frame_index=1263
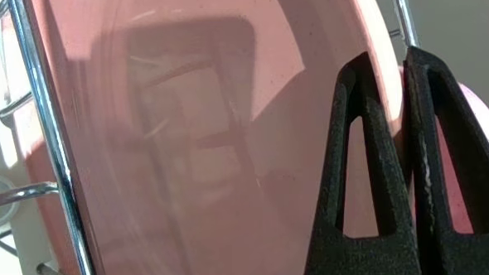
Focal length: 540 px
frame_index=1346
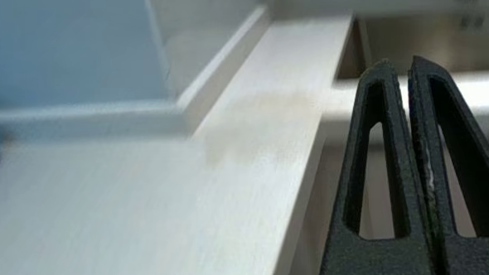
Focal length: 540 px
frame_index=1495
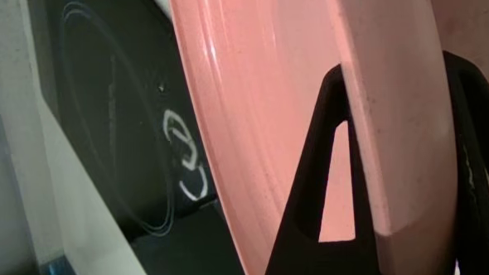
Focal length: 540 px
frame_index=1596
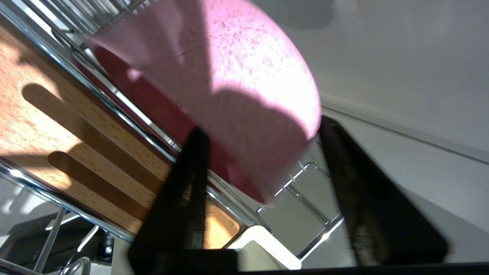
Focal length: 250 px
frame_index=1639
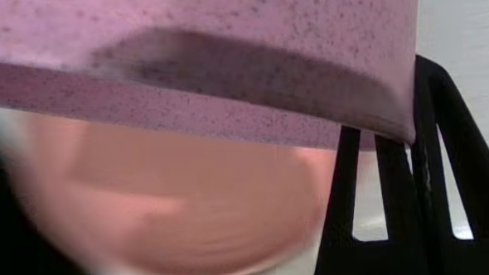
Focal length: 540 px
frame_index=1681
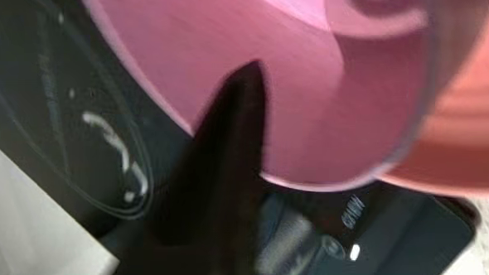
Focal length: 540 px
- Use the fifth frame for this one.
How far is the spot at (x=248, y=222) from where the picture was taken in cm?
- ~33.2cm
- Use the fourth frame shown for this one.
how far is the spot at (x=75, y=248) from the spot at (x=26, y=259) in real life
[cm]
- ~9.5cm
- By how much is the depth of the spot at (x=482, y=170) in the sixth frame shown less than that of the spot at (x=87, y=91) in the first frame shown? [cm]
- 8.6cm
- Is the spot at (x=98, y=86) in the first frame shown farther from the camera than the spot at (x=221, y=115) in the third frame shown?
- no
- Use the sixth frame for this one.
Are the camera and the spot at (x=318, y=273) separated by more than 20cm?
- yes
